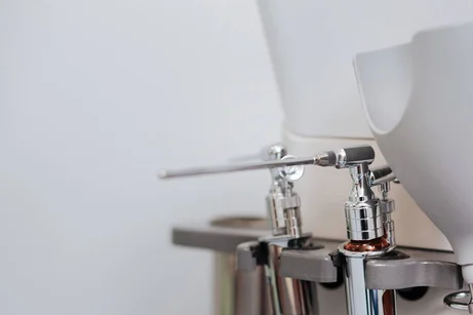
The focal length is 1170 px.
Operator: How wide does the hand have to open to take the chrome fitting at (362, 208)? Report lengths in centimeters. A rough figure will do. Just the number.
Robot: 2
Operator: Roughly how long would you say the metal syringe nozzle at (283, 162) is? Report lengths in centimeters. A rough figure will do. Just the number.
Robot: 12
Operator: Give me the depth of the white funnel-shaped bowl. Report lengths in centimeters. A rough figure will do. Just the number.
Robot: 59
